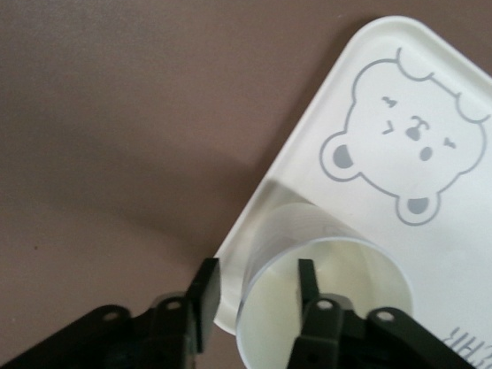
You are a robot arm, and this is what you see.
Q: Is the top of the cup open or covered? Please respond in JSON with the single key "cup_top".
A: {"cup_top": "open"}
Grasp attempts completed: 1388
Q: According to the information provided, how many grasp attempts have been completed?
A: 1388 grasp attempts
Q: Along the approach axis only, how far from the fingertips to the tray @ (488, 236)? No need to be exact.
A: approximately 7 cm
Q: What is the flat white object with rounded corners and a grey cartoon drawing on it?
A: It is a tray decorated with a bear's face.
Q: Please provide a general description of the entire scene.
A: A pale cup is held between the black jaws of a gripper at the bottom of the view. Behind it is a white tray with rounded corners, decorated with a grey line drawing of a bear's face. The tray rests on a plain brown surface.
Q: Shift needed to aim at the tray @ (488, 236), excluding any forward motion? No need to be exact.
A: right by 16 cm, up by 0 cm
